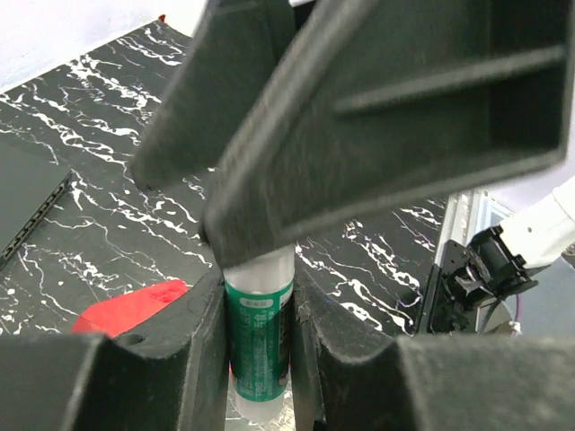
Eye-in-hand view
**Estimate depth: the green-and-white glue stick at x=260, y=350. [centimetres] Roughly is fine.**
Roughly 11 centimetres from the viewpoint.

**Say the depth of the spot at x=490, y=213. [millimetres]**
Roughly 790 millimetres from the viewpoint.

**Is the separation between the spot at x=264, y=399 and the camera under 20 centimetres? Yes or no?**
yes

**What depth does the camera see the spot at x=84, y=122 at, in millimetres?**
Roughly 578 millimetres.

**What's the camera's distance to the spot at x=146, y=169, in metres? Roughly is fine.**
It's roughly 0.13 metres from the lens.

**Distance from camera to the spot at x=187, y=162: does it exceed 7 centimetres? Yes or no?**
yes

